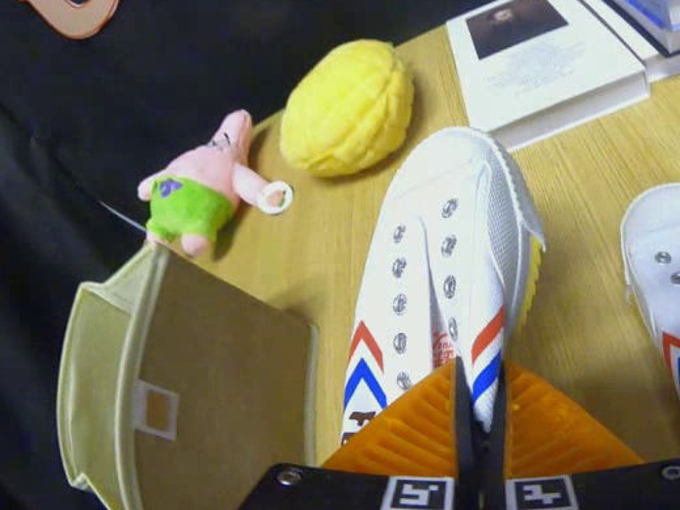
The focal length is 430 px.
depth excess of the pink-and-green star plush @ (197, 196) over the yellow bumpy plush @ (345, 106): 13.5cm.
range to the white book @ (544, 58): 33.5cm.
camera-nearest of the beige storage box @ (195, 393) and the surface at (243, 302): The beige storage box @ (195, 393).
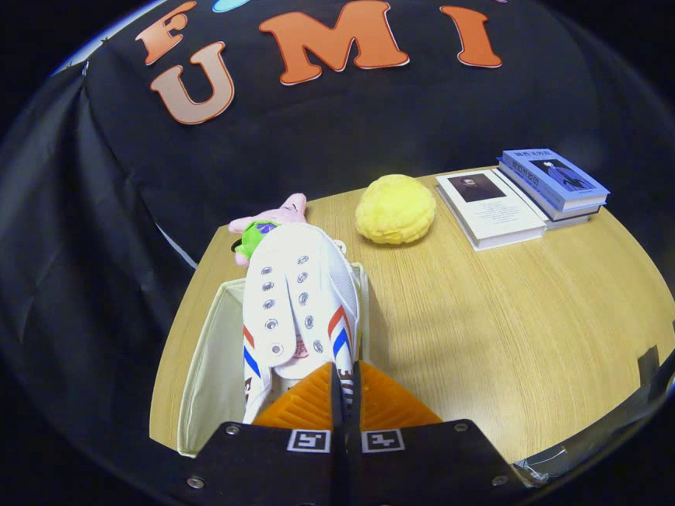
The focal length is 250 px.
depth excess of the yellow round cushion @ (395, 209) over the wooden table @ (512, 325): 13.7cm.
range to the surface at (442, 91): 54.6cm.
camera-nearest of the open white storage box @ (215, 348) and the white sneaker @ (298, 301): The white sneaker.
